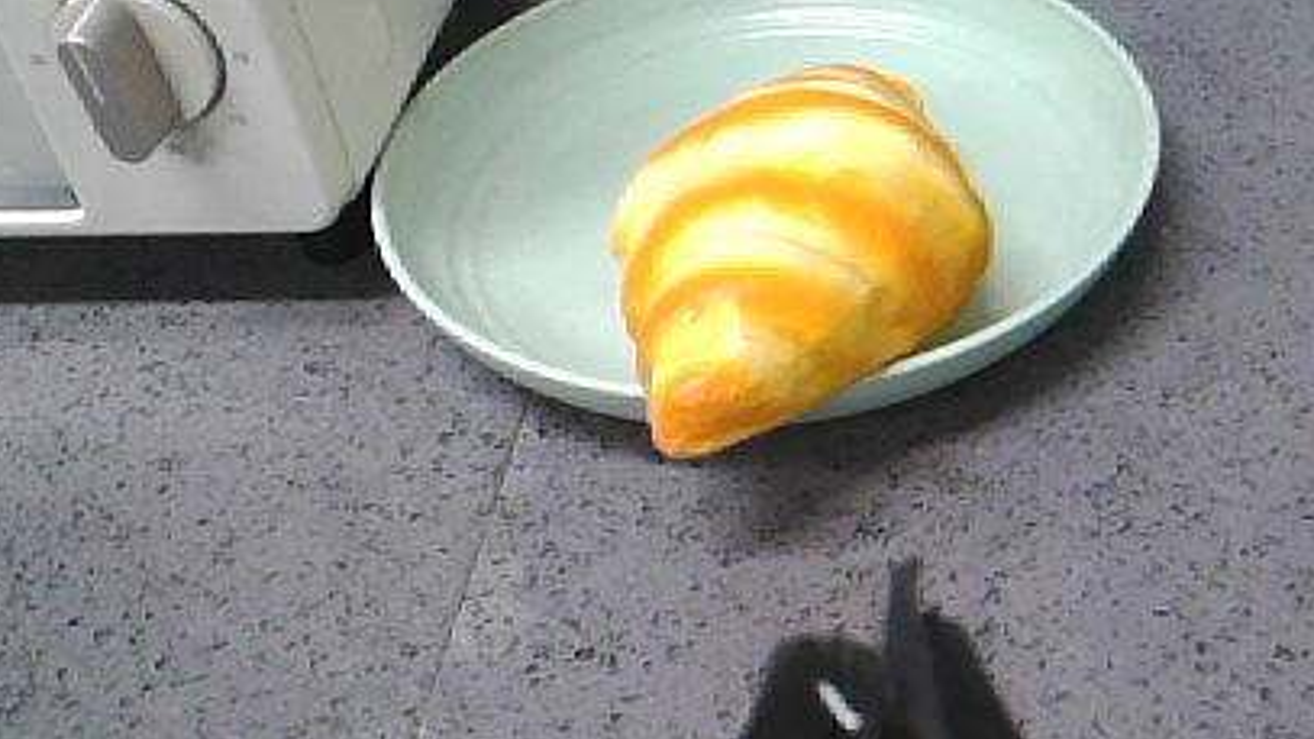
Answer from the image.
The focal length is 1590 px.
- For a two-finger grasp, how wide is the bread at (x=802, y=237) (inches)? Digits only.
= 3.0
